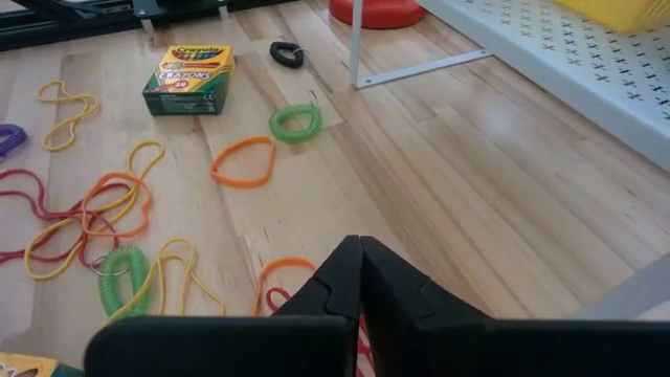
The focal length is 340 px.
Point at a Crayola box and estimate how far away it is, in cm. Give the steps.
Location: (186, 85)
Opposite edges: (149, 80), (229, 80)
Span in pixels = 229 - 149 = 80 px
Physical span: about 8.1 cm
Distance = focal length * physical span / span in pixels = 340 * 8.1 / 80 = 34.4 cm
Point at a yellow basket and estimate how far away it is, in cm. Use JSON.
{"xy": [626, 15], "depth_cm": 17.9}
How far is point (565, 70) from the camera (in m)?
0.163
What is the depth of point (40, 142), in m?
0.329
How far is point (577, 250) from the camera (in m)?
0.256
